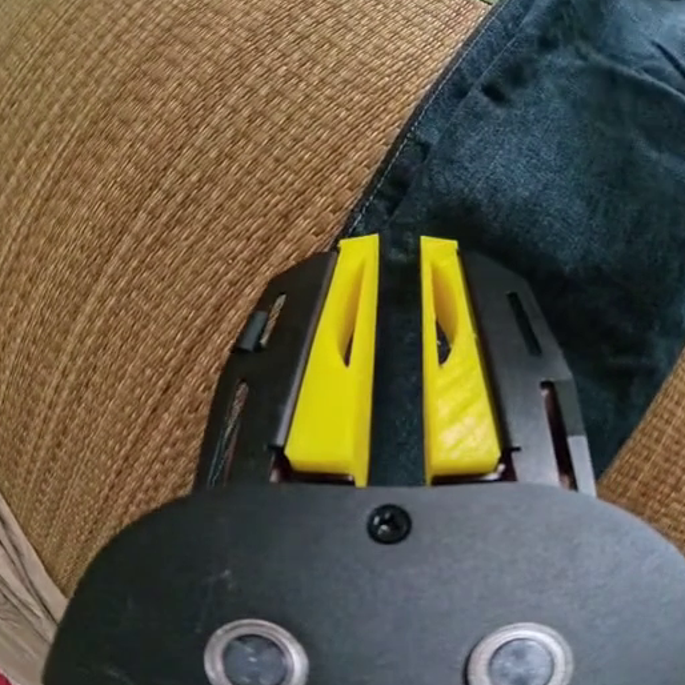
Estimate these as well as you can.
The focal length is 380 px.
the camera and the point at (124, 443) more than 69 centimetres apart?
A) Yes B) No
B)
